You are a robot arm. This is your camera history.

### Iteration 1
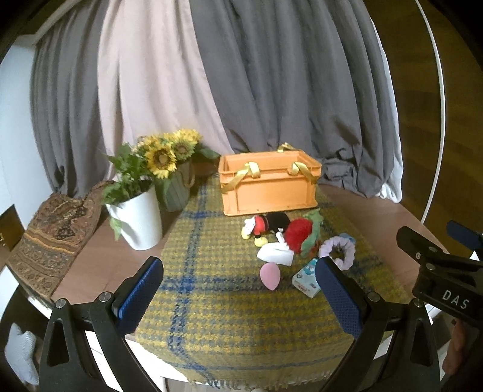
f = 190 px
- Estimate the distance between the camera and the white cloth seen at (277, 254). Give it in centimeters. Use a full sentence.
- The white cloth seen at (277, 254) is at a depth of 37.9 centimeters.

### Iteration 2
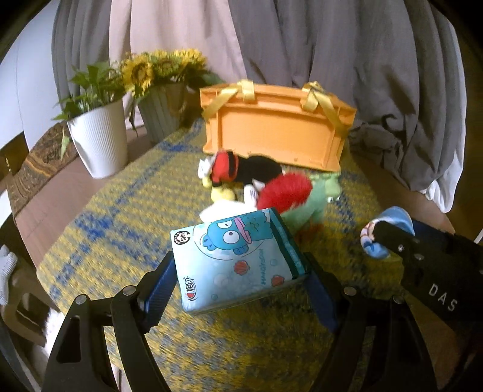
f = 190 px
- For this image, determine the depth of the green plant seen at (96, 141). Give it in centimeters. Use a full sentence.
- The green plant seen at (96, 141) sits 27.4 centimeters from the camera.
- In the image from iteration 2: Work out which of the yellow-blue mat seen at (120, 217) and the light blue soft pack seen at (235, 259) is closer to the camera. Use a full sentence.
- Between the yellow-blue mat seen at (120, 217) and the light blue soft pack seen at (235, 259), the lens is nearest to the light blue soft pack.
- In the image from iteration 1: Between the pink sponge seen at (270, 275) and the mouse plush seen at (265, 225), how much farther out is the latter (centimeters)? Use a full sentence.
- Relative to the pink sponge seen at (270, 275), the mouse plush seen at (265, 225) is further back by 9.2 centimeters.
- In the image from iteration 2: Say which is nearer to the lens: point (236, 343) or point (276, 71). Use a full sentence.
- In the depth comparison of point (236, 343) and point (276, 71), the closer one is point (236, 343).
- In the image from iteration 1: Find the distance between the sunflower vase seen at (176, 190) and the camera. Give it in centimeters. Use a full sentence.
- The distance between the lens and the sunflower vase seen at (176, 190) is 57.5 centimeters.
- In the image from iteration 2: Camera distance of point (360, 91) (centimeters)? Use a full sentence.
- Point (360, 91) appears at a camera distance of 38.8 centimeters.
